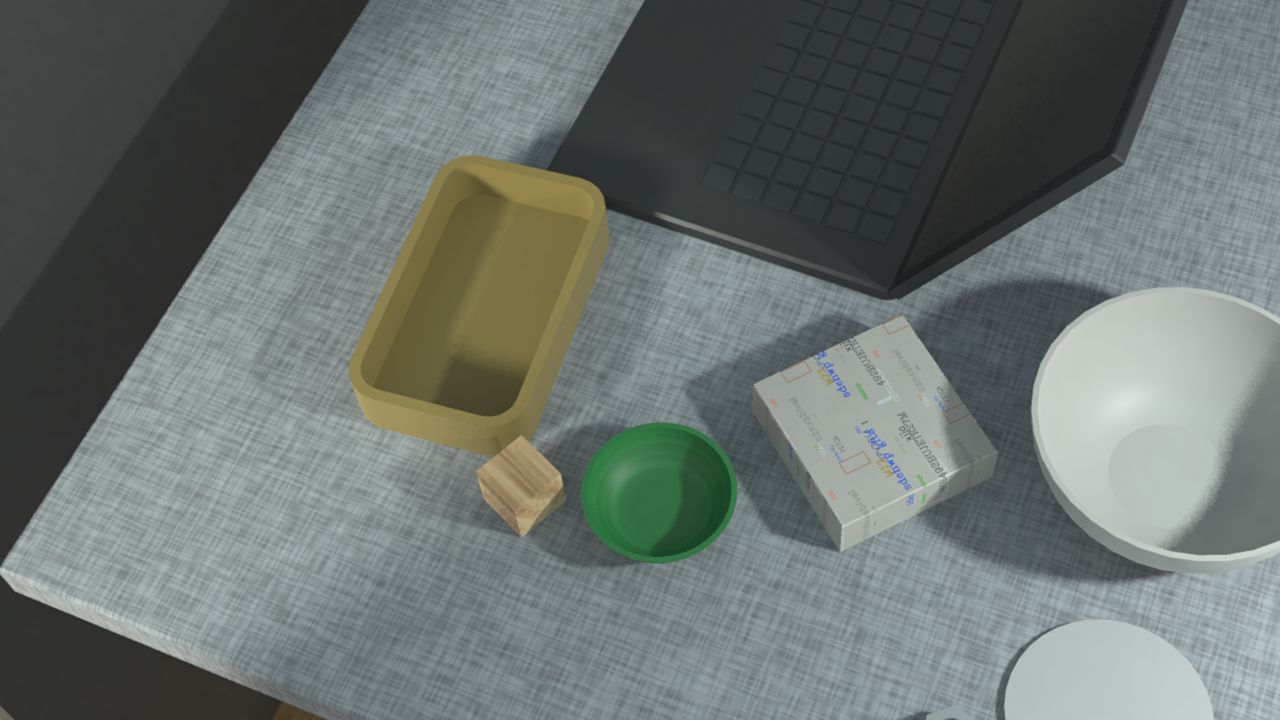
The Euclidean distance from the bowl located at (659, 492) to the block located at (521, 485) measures 0.074 m.
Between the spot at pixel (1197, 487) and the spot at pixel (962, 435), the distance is 0.124 m.
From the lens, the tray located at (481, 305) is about 1.031 m away.
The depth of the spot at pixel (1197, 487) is 0.944 m.
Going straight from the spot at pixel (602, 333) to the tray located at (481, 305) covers 0.071 m.
